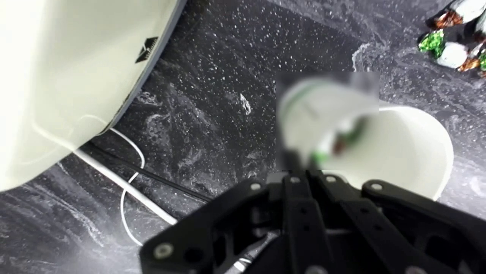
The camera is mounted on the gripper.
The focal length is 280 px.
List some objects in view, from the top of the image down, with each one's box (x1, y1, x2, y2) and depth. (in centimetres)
- white electric kettle: [0, 0, 186, 191], 16.1 cm
- wrapped candy: [419, 30, 480, 71], 25.5 cm
- black cable: [87, 141, 212, 202], 33.1 cm

